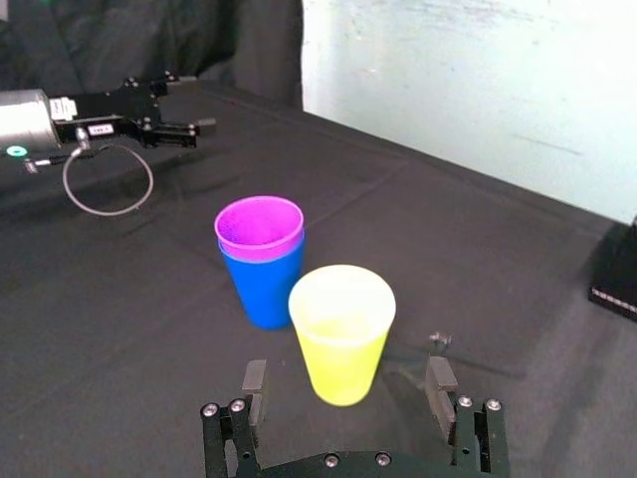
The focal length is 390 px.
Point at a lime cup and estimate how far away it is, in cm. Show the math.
Pixel: (342, 331)
Edge pixels: (314, 392), (355, 266)
Span in the image = √((355 - 314)² + (392 - 266)²) = 133 px
Physical span ≈ 9.4 cm
Depth = focal length · physical span / span in the image = 390 · 9.4 / 133 = 27.6 cm
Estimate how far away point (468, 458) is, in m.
0.133
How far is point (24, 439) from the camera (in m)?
0.258
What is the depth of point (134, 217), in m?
0.456
